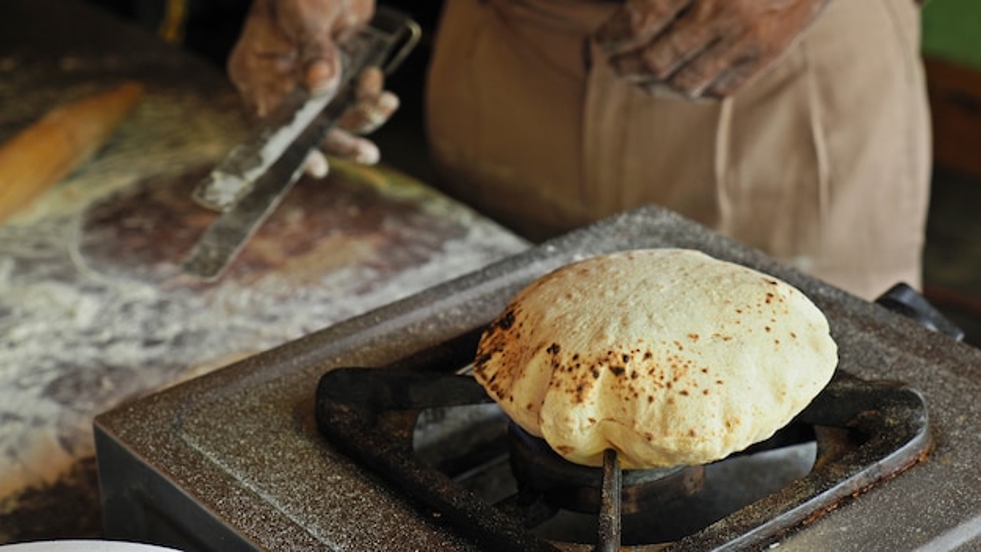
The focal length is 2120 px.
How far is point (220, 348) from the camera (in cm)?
127.0
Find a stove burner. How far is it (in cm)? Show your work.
Location: (590, 480)
Edge pixels: (511, 468), (699, 490)
Size in pixels = √((699 − 511)² + (490 − 468)²) = 189 px
True size ≈ 8.9 cm
Depth = focal length × true size ÷ size in pixels = 2120 × 8.9 ÷ 189 = 99.8 cm
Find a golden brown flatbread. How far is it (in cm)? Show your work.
Location: (655, 356)
Edge pixels: (477, 363), (834, 353)
Size in pixels = √((834 − 477)² + (363 − 353)²) = 357 px
True size ≈ 16.1 cm
Depth = focal length × true size ÷ size in pixels = 2120 × 16.1 ÷ 357 = 95.6 cm
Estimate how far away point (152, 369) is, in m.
1.245
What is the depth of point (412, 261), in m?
1.389
